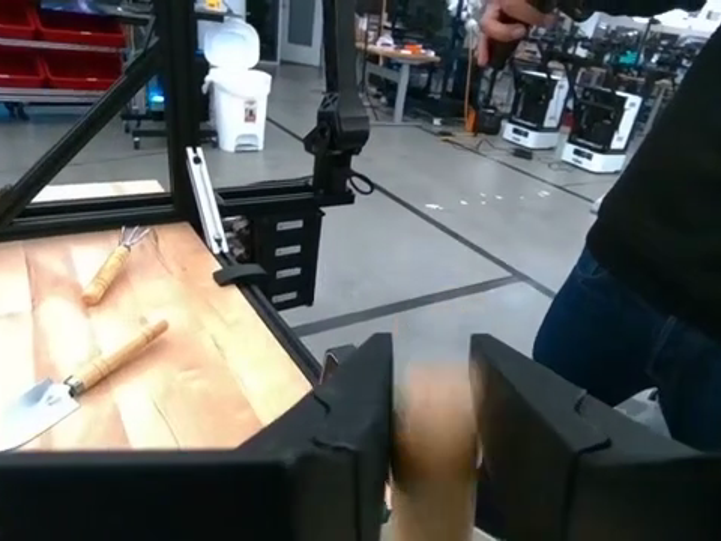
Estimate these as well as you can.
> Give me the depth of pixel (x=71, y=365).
roughly 43.2cm
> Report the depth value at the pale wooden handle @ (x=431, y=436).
roughly 8.9cm
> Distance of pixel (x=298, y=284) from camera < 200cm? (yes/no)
yes
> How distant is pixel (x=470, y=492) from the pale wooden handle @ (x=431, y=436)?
roughly 1.5cm
